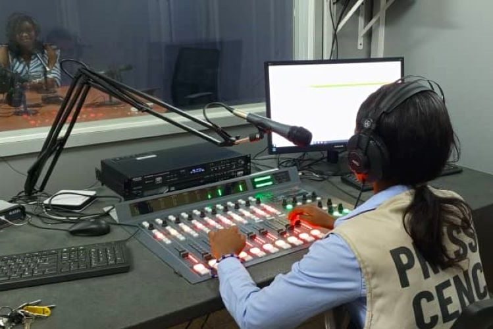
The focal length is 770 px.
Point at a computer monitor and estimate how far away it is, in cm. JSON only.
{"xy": [323, 98], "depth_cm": 231.6}
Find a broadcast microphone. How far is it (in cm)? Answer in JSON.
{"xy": [278, 128], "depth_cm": 174.3}
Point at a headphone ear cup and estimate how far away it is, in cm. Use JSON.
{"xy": [376, 158], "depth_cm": 148.2}
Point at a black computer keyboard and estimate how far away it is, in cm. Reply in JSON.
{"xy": [370, 186], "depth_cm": 219.8}
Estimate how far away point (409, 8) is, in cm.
262.4
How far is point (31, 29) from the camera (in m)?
2.32
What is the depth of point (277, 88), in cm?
228.4
